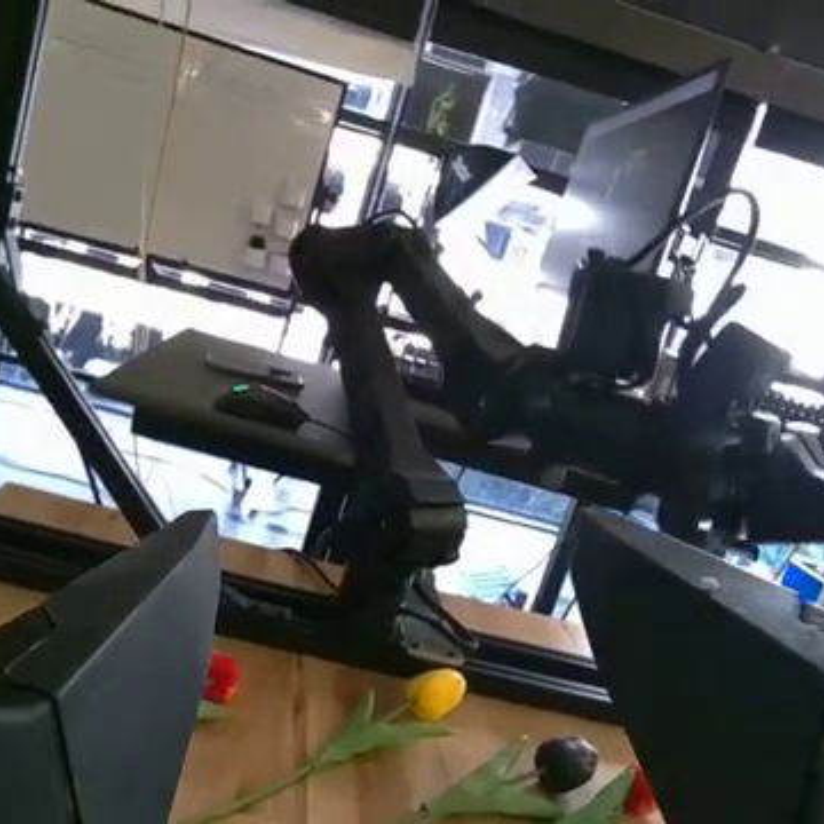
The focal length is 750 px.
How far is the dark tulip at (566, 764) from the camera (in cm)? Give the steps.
Actual size ≈ 4.4 cm
Edge pixels: (539, 768), (598, 761)
Size in pixels = sqrt((598 - 539)^2 + (768 - 761)^2) = 59 px
Distance from the camera = focal length * actual size / size in pixels = 750 * 4.4 / 59 = 55.9 cm
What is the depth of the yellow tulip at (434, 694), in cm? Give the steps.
Actual size ≈ 4.4 cm
Edge pixels: (406, 694), (463, 694)
Size in pixels = 463 - 406 = 57 px
Distance from the camera = focal length * actual size / size in pixels = 750 * 4.4 / 57 = 57.9 cm
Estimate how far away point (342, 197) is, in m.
2.951
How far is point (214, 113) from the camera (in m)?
2.803
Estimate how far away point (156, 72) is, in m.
2.762
